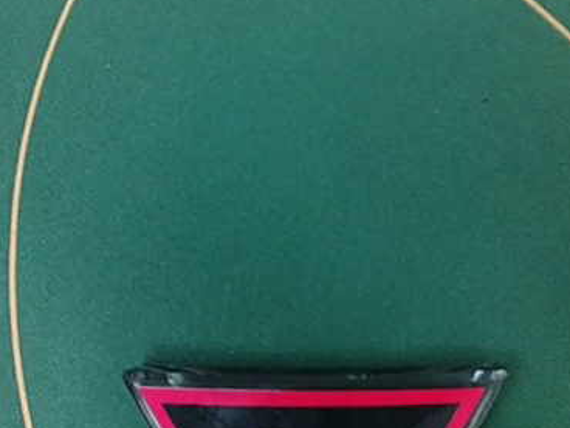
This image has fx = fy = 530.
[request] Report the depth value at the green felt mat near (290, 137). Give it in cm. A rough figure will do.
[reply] 10
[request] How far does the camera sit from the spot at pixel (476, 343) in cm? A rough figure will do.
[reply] 9
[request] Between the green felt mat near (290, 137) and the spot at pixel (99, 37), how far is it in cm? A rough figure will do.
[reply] 5
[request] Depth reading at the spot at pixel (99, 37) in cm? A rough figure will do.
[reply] 11
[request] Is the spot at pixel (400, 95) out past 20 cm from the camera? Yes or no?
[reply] No.
